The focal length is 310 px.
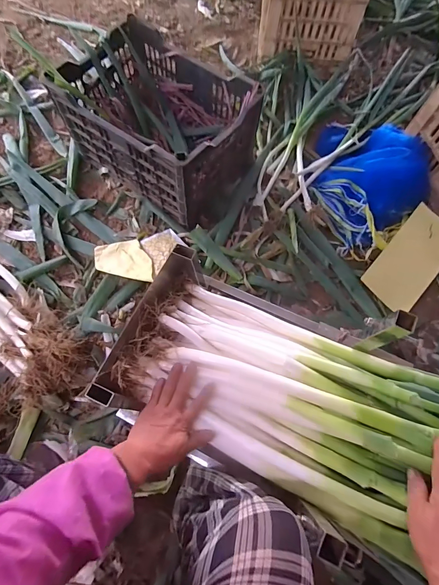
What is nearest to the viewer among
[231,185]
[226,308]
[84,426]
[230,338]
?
[230,338]

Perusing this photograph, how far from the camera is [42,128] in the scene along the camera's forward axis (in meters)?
1.012

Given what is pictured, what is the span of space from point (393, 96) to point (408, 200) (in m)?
0.493

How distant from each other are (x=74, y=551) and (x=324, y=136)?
3.948 feet

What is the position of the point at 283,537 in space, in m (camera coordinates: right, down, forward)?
(0.064, 0.244, 0.312)

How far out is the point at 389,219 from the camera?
0.873 metres

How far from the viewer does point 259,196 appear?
0.940 m

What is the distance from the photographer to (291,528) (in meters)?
0.321

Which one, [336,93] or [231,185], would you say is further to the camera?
[336,93]

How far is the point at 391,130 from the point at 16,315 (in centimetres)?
121.8

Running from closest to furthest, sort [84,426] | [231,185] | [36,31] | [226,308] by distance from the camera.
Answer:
[226,308]
[84,426]
[231,185]
[36,31]

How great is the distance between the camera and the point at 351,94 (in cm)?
113.4

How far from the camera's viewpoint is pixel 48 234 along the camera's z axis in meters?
0.893

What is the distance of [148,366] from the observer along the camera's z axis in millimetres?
529

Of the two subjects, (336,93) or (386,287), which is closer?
(386,287)

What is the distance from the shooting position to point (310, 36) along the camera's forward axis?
1090 mm

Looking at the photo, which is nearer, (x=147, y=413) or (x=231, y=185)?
(x=147, y=413)

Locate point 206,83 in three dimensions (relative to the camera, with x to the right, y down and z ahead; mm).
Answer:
(-35, -577, 860)

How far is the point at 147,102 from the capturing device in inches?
38.10

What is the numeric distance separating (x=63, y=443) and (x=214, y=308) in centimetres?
48.7

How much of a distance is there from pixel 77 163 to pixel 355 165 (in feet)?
2.776

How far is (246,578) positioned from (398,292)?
2.556 ft

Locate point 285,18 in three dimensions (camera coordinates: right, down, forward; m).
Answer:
(0.219, -0.917, 1.043)
